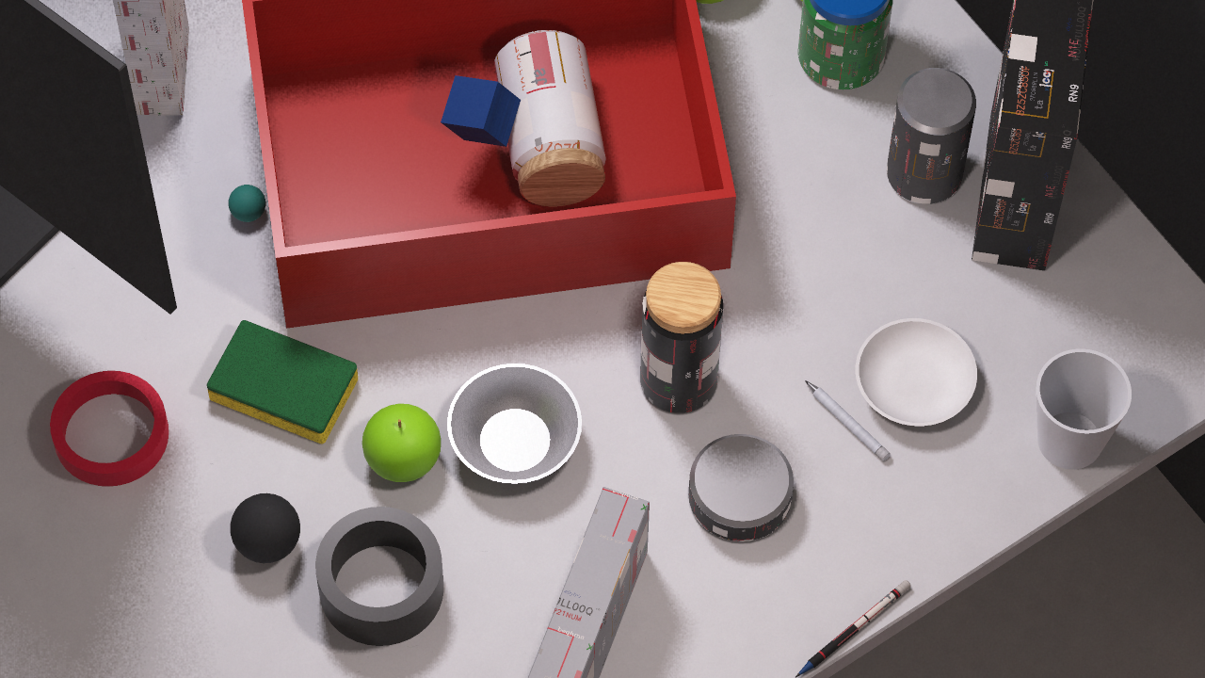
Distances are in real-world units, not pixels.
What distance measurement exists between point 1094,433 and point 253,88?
2.463 ft

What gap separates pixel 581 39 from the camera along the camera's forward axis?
3068 millimetres

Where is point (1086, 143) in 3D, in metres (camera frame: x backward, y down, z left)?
(-3.342, -0.188, -0.465)

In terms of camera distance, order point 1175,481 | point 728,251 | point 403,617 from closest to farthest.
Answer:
point 403,617 < point 728,251 < point 1175,481

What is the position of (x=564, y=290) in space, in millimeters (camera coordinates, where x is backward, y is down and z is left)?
(-2950, -41, 32)

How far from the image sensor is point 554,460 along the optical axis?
2.857 metres

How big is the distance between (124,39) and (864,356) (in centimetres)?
67.6

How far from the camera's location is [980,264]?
2966 millimetres

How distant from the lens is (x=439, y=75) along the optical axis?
3.048 metres

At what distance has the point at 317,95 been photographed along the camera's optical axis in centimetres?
303.8

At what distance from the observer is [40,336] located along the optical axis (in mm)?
2926

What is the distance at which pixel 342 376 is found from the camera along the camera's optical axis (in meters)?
2.881

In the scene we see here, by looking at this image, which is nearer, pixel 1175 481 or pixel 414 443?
pixel 414 443

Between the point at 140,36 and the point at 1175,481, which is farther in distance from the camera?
the point at 1175,481

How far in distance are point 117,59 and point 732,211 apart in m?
0.607

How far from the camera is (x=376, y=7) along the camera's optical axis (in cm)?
298.1

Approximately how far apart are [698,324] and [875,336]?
21.0 cm
